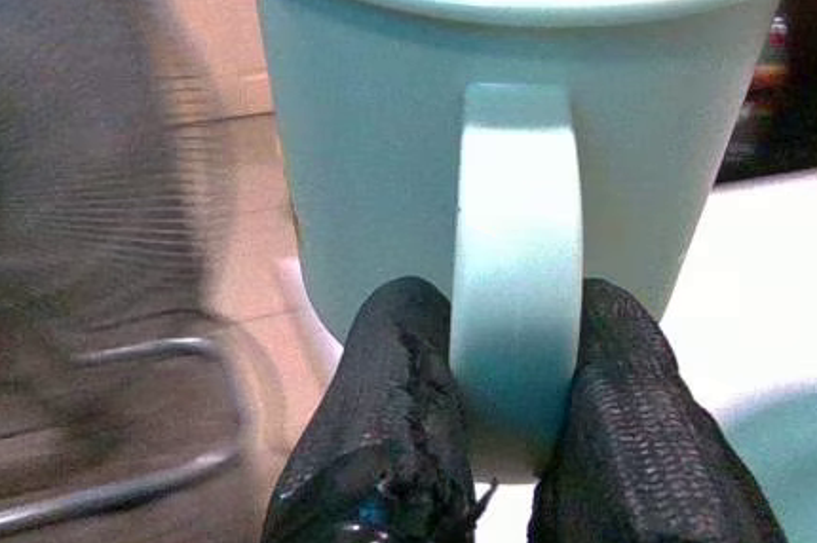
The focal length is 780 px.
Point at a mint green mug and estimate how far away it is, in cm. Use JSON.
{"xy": [521, 50], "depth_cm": 8.6}
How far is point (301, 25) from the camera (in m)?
0.10
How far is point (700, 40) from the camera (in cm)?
9.2
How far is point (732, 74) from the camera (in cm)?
10.4
